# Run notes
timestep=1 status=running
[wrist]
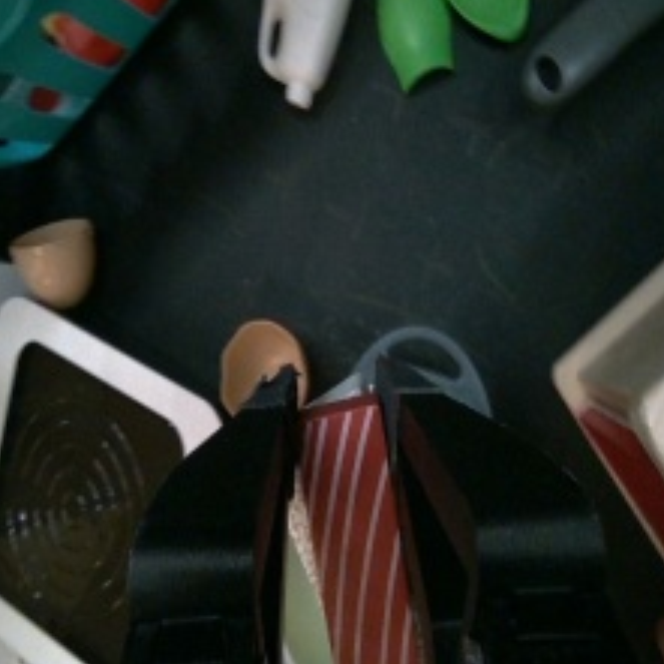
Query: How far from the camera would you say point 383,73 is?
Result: 23.8cm
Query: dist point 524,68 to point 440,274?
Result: 8.2cm
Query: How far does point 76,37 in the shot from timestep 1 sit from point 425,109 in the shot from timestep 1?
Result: 17.0cm
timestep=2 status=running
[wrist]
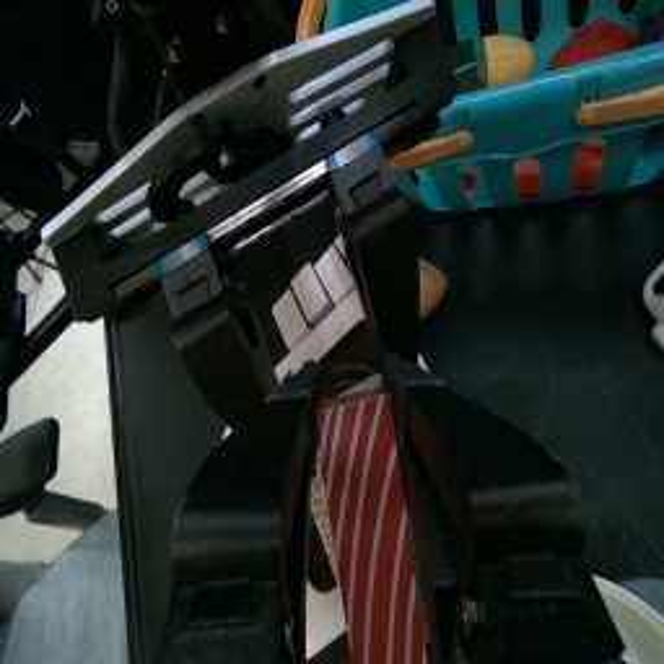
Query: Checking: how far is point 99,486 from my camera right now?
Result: 140.7cm
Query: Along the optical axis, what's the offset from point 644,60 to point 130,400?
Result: 26.9cm
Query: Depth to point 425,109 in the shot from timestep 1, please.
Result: 23.4cm
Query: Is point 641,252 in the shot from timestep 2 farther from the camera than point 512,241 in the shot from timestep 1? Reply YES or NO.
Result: YES
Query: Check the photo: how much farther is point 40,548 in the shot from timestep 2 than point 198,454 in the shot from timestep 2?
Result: 105.4cm
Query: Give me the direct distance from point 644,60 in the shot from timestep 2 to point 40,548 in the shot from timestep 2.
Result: 185.0cm
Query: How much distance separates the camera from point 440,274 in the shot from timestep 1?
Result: 23.3cm
